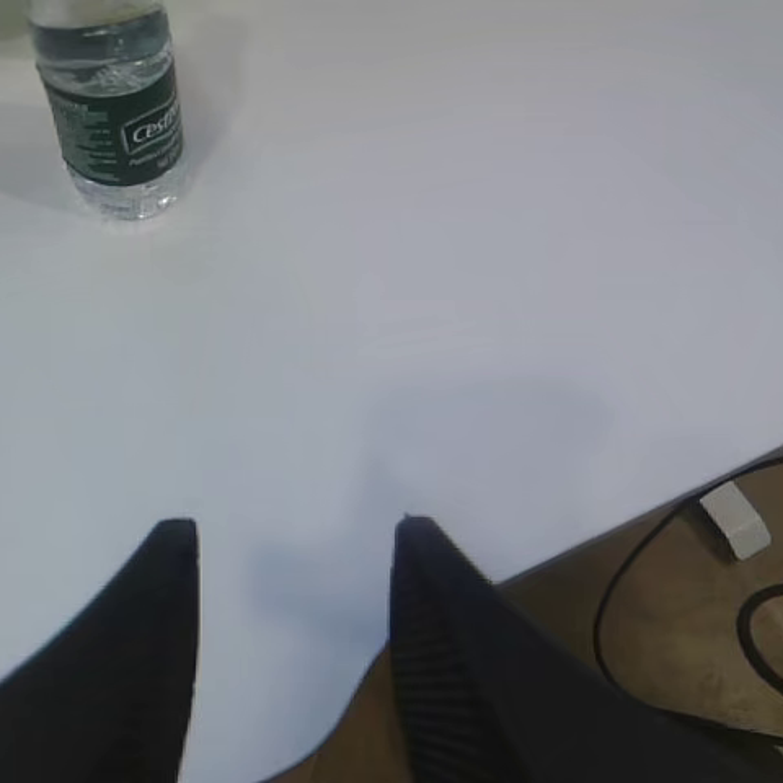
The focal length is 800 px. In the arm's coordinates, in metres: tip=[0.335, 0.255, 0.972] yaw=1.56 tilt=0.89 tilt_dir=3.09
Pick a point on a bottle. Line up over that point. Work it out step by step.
Bottle: pixel (105, 49)
Going straight down, the gripper lands at: (262, 724)
Error right in the image: about -0.072 m
Error up in the image: about 0.239 m
Image right, in the arm's axes = (cos(yaw), sin(yaw)) = (cos(1.56), sin(1.56)) = (0.011, 1.000)
Image up, in the arm's axes = (-sin(yaw), cos(yaw)) = (-1.000, 0.011)
Move = error right * image right + error up * image up = -0.072 * (0.011, 1.000) + 0.239 * (-1.000, 0.011) = (-0.240, -0.069) m
Target = tip + move = (0.335, 0.255) + (-0.240, -0.069) = (0.095, 0.186) m
Distance to move = sqrt((-0.240)^2 + (-0.069)^2) = 0.250 m
Already lined up (within 0.02 m)? 0.250 >= 0.02, so no
